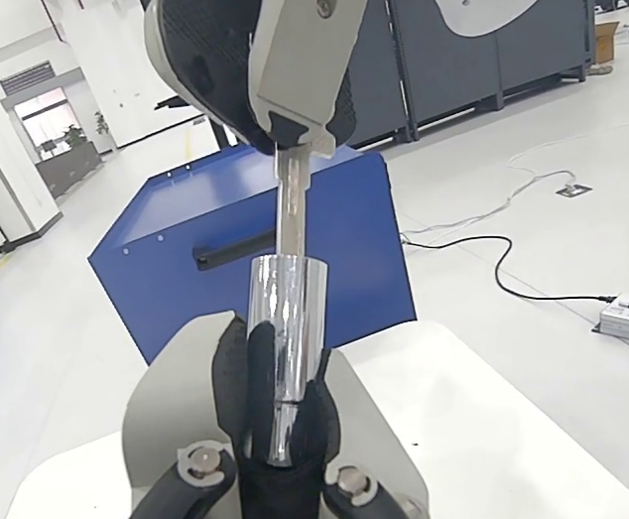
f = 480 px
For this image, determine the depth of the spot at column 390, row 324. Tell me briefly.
2.4 feet.
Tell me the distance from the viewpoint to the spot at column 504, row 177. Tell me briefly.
I'd estimate 9.8 feet.
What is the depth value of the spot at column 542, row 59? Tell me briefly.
It's 14.5 feet away.
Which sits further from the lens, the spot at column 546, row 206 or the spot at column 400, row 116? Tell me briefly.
It's the spot at column 400, row 116.
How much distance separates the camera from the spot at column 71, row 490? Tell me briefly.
Maybe 1.7 feet.
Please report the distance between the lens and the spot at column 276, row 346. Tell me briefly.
Close to 0.4 feet.
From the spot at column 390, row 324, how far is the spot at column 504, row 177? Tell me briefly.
About 8.3 feet apart.
